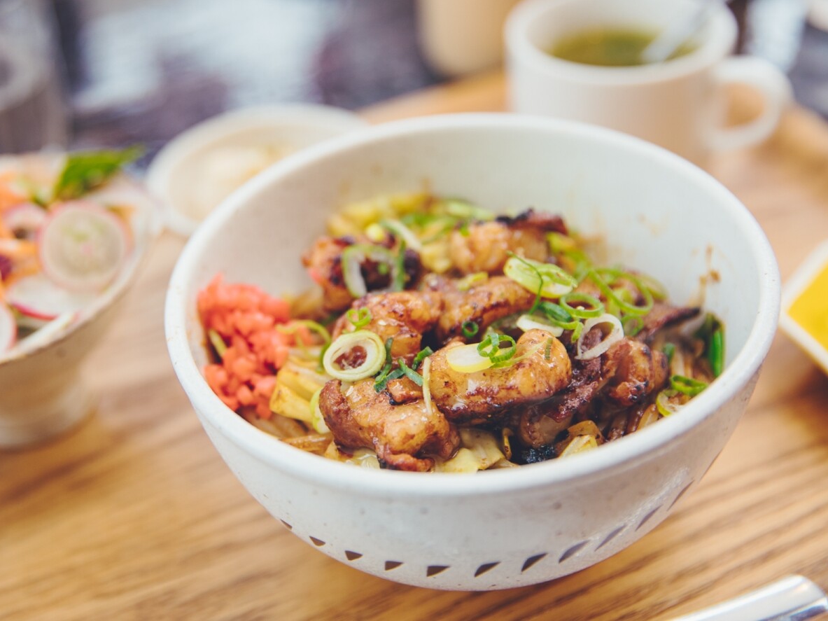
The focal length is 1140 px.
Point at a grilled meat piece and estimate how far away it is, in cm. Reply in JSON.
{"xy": [500, 381], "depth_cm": 26.8}
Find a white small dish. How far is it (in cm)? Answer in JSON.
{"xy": [234, 154], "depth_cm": 45.3}
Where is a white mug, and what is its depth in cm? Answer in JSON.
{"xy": [646, 88], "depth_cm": 40.4}
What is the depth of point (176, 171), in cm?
44.9
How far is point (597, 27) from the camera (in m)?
0.47
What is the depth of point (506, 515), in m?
0.25
